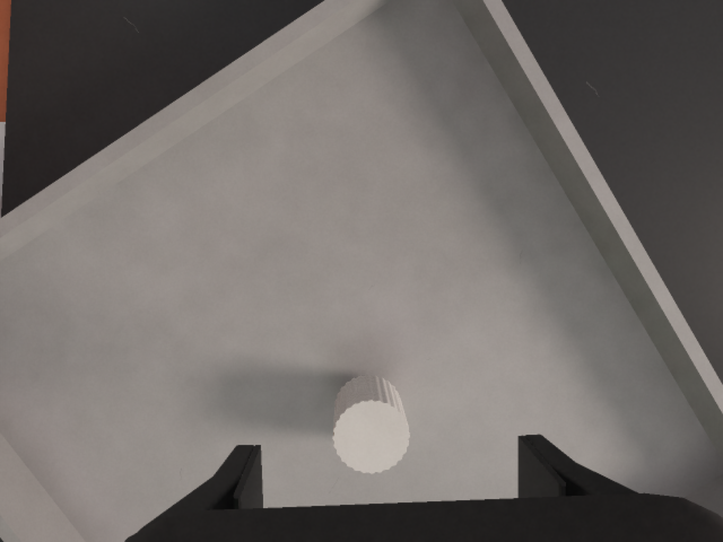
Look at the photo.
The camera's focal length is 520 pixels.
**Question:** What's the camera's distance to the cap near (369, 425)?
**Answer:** 0.199 metres

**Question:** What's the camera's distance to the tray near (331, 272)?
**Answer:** 0.222 metres

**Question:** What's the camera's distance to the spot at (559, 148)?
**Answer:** 0.201 metres

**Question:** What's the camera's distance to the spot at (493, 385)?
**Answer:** 0.230 metres

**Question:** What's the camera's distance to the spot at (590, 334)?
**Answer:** 0.229 metres

